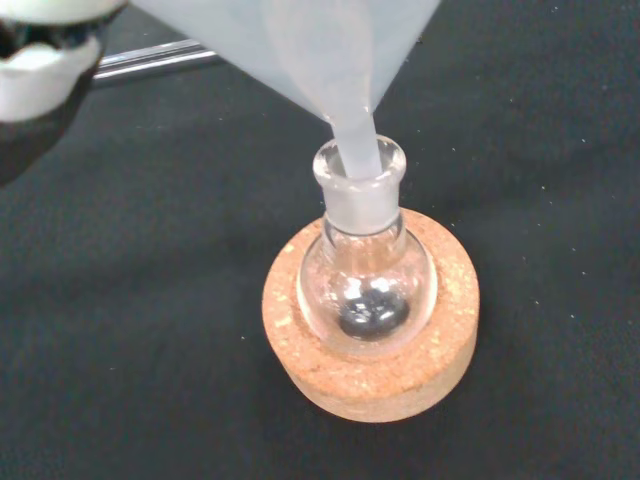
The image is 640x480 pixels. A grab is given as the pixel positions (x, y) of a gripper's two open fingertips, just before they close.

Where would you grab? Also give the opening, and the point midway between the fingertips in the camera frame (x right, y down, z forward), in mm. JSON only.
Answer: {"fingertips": [[278, 249], [465, 202]], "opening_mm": 59, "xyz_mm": [15, -4, 188]}

